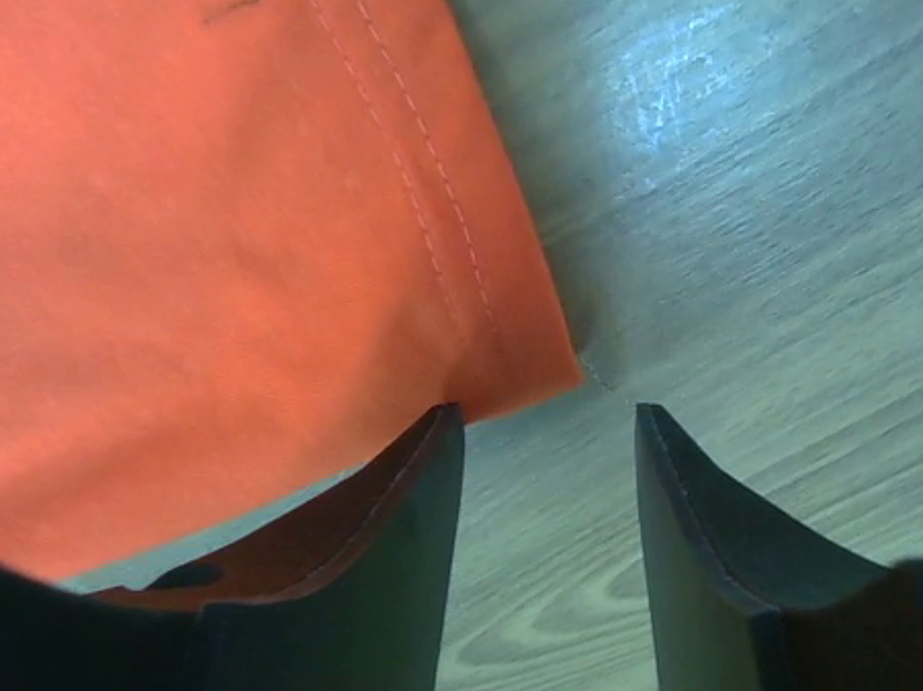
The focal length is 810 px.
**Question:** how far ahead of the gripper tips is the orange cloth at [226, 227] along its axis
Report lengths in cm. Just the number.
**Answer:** 2.0

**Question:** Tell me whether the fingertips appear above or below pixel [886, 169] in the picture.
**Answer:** below

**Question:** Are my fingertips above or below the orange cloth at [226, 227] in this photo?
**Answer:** below

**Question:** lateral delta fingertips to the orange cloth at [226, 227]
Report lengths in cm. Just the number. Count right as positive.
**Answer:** -5.5

